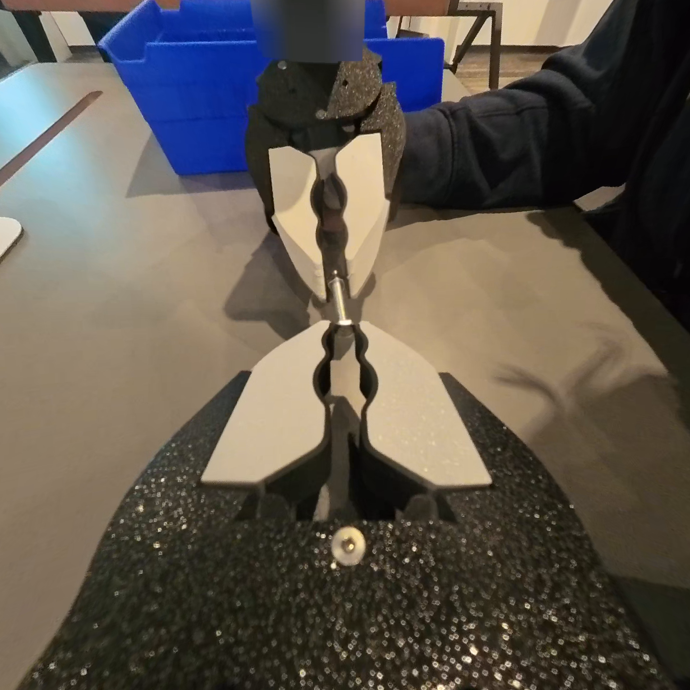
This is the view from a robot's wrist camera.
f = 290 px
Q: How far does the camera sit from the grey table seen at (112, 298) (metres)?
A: 0.214 m.
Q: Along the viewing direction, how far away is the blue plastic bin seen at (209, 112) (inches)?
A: 10.5 in.
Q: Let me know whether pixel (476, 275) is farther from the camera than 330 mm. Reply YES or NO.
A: NO.
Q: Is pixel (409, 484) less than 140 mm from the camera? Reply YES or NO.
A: YES.
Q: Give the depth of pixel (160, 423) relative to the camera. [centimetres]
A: 16.2 cm.
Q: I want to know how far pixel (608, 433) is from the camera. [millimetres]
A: 158 mm.
